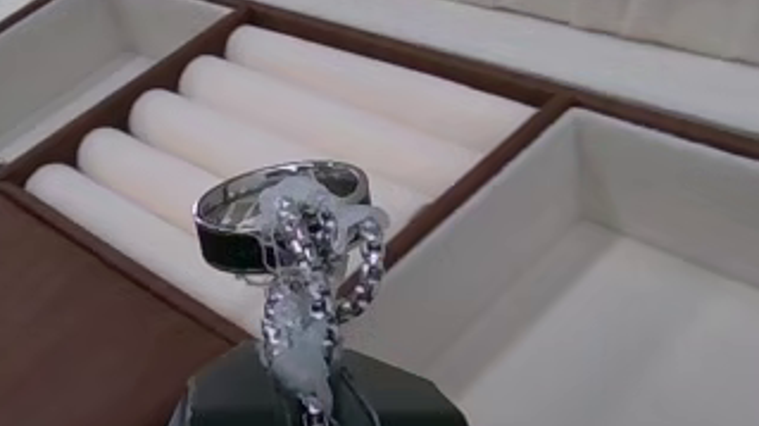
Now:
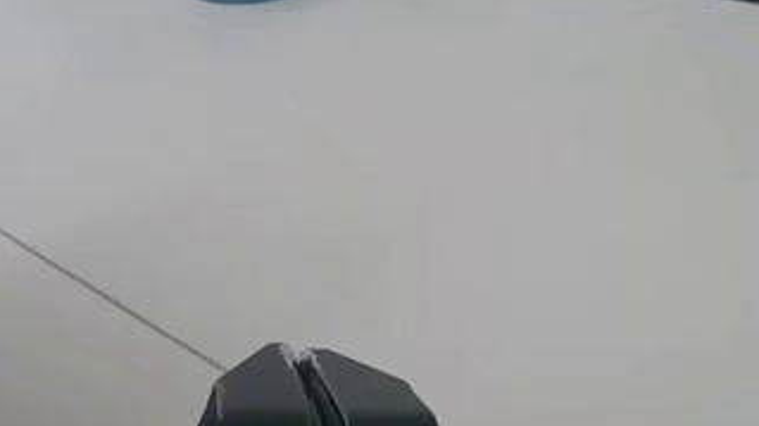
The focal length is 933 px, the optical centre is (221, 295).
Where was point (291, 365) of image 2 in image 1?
on the gripper
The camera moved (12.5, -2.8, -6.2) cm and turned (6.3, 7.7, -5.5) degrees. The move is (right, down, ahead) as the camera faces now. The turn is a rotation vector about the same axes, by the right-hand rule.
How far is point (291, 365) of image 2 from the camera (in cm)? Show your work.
Match in image 1: it moves with the camera, so can't triangulate
Depth: about 8.7 cm
